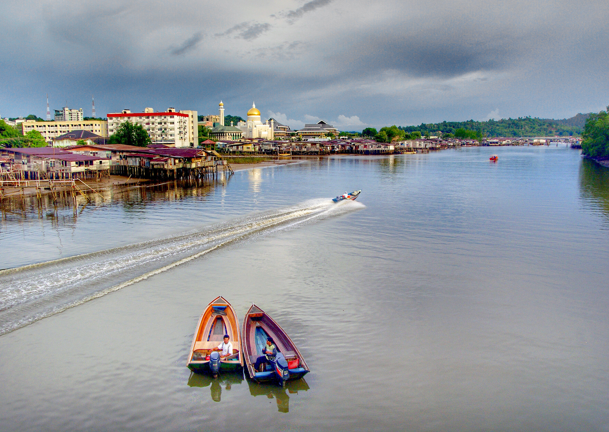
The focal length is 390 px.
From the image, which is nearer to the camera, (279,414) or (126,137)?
(279,414)

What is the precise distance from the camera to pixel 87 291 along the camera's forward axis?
1481 cm

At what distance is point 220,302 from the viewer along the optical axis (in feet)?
44.0

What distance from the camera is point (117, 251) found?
748 inches

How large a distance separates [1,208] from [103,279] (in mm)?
22287

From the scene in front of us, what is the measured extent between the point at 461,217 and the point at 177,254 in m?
22.0

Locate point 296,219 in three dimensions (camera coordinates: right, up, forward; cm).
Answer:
(-59, -29, 2908)

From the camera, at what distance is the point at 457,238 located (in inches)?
956

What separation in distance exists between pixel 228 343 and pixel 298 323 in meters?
3.04

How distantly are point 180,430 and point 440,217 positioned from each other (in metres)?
26.3

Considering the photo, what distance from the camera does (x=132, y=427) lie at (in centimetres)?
885

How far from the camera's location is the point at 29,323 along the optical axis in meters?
12.6

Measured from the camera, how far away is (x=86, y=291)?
48.5ft

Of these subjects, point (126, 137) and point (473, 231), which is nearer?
point (473, 231)

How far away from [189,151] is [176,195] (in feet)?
62.5

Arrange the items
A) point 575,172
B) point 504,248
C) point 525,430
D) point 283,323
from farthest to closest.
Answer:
point 575,172 → point 504,248 → point 283,323 → point 525,430

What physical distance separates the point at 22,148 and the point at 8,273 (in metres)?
40.6

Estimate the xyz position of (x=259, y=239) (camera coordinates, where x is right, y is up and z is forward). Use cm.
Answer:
(-274, -144, 2334)

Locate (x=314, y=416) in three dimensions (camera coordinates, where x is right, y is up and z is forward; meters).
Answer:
(0.25, -4.84, 9.33)

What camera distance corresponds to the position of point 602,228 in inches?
1059

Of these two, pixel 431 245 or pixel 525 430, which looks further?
pixel 431 245

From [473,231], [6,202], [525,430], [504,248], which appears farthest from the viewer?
[6,202]

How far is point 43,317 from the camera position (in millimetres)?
12945
